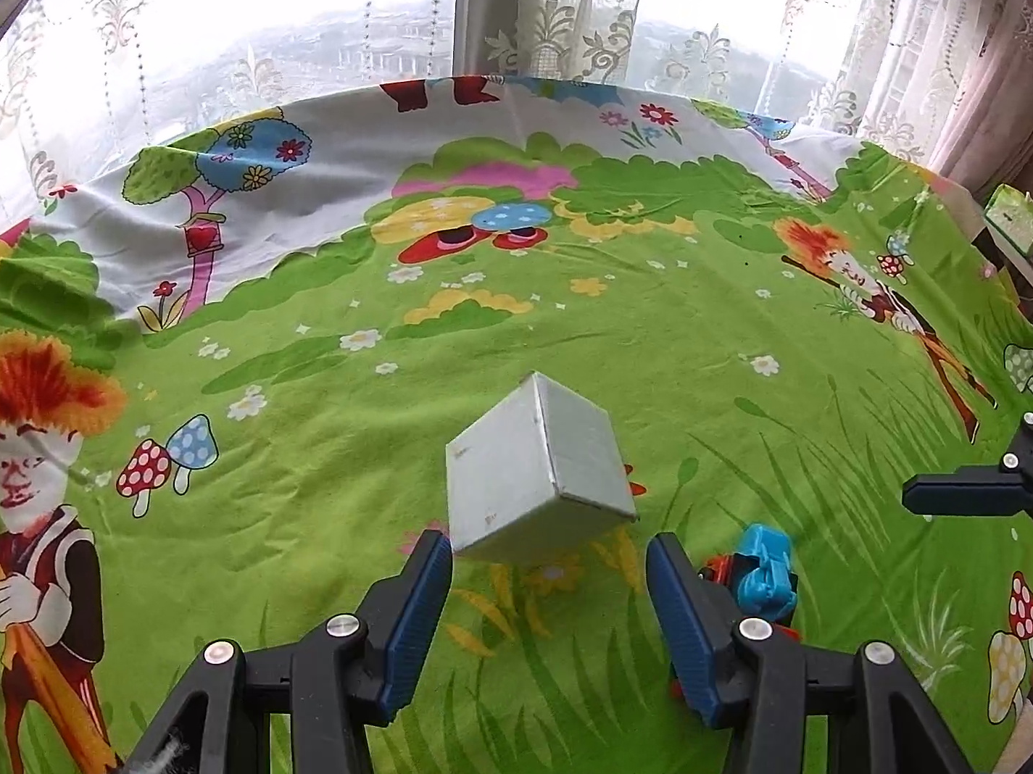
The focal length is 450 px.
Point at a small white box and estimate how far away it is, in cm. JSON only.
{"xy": [536, 479], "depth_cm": 11.3}
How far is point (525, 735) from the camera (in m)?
0.111
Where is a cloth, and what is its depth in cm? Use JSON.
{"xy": [262, 322], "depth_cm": 20.3}
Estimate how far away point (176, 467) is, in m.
0.146
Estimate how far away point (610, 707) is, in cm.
11.9
